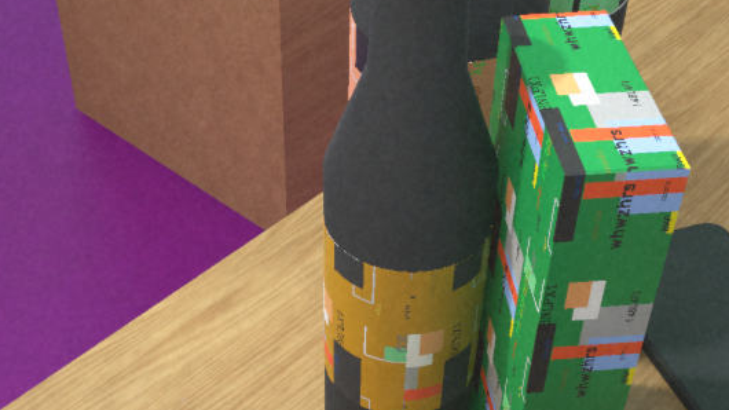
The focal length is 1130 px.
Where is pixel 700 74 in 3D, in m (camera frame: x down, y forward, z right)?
(-0.076, 0.683, 0.198)

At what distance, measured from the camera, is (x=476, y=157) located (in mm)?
369

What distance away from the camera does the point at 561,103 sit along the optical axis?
1.116 feet

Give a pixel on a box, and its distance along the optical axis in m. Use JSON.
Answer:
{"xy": [567, 259], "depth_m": 0.336}

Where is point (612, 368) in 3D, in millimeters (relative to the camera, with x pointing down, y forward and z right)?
(53, 371, 81)

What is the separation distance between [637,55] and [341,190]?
14.83 inches

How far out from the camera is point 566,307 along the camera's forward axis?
349mm

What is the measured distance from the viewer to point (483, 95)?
427mm

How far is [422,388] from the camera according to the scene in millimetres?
421

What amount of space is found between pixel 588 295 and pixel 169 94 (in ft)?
5.158

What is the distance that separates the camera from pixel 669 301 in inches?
20.66

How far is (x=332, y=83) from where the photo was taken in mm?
1724

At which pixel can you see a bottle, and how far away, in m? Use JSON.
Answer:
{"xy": [407, 211], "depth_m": 0.365}

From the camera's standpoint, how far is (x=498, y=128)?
393 millimetres
